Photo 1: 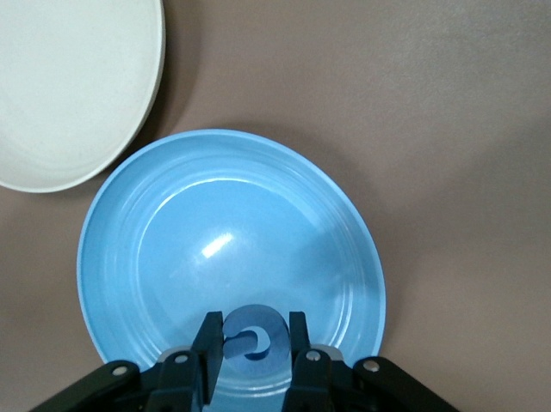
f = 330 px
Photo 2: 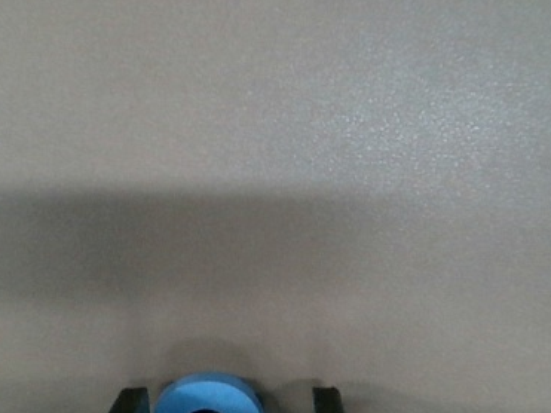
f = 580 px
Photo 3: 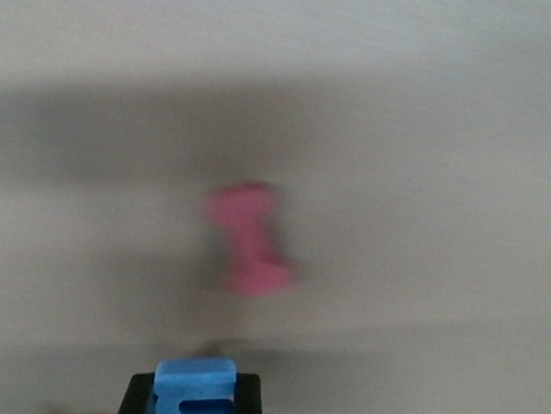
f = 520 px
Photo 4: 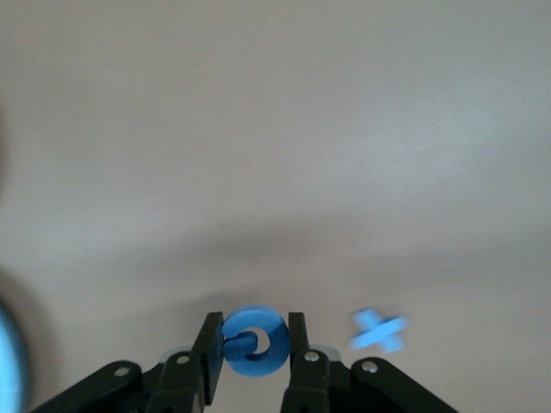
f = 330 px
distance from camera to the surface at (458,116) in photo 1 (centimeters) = 18.8
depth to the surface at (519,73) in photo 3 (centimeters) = 14.2
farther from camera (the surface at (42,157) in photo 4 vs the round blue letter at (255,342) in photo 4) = surface at (42,157) in photo 4
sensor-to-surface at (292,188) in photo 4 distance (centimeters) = 25.5
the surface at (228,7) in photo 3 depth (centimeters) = 13.3
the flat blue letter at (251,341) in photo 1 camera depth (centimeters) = 14.1
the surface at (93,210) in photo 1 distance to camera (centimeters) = 20.5
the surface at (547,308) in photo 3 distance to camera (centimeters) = 16.2
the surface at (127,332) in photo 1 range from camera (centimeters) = 23.3
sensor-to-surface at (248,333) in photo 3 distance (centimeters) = 16.0
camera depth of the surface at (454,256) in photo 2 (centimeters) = 15.7
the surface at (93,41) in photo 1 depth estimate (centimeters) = 22.4
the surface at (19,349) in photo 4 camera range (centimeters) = 28.7
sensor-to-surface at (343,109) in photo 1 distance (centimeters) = 20.1
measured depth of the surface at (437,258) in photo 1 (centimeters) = 19.9
